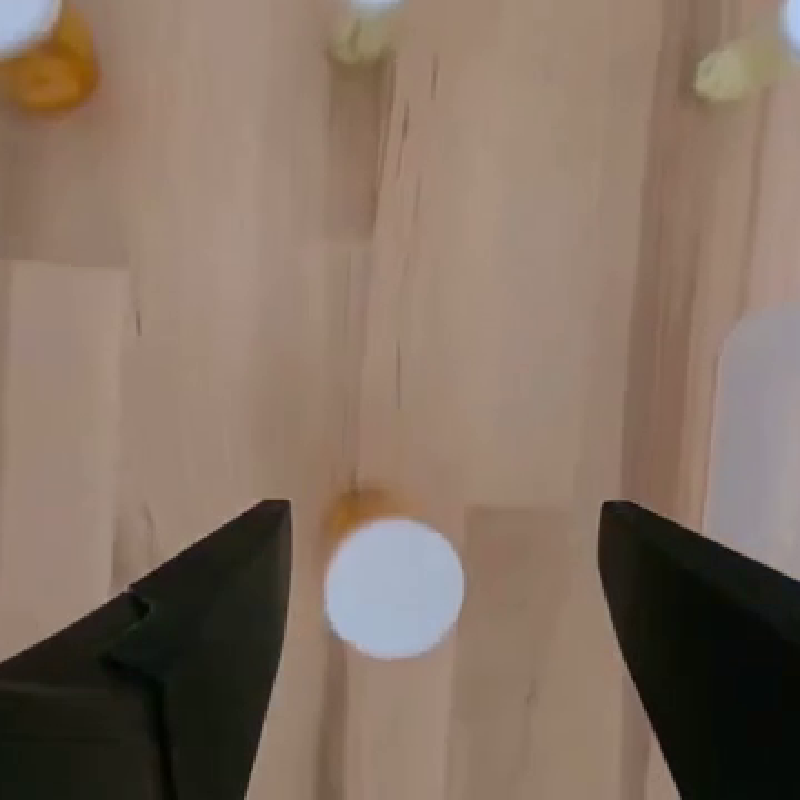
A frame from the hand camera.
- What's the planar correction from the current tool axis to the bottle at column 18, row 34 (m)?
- 0.114m left, 0.083m up
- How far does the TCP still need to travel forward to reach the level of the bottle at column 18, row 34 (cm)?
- 12.8cm
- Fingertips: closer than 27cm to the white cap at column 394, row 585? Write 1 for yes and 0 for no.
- 1
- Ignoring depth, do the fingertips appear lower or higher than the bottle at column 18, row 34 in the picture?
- lower
